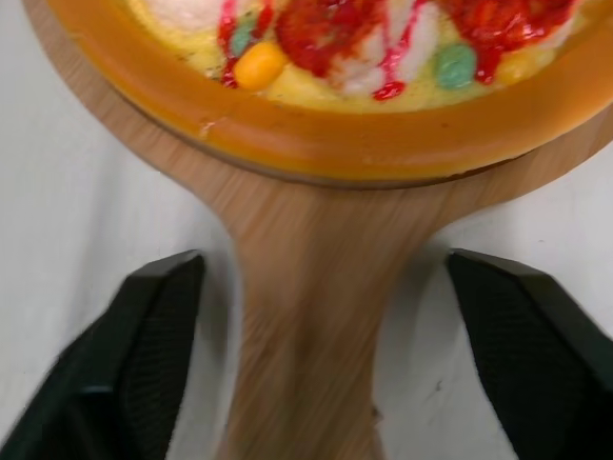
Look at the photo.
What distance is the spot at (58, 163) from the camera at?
11 cm

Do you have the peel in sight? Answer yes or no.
Yes

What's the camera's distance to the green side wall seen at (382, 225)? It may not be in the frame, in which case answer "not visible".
not visible

